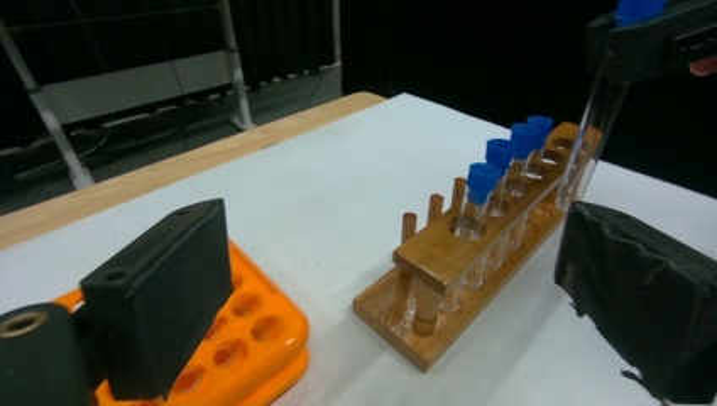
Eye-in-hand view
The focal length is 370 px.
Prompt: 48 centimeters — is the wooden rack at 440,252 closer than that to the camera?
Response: Yes.

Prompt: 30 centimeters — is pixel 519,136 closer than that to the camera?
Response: Yes.

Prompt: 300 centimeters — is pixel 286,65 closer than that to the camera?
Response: Yes.

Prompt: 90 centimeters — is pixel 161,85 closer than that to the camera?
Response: No.

